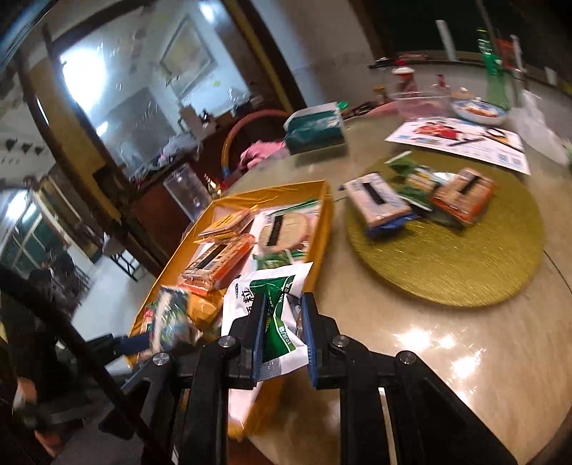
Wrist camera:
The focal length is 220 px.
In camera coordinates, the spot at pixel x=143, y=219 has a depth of 1.07 meters.
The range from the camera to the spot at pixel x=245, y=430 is 0.12 meters.
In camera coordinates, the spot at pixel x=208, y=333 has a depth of 0.23 meters.
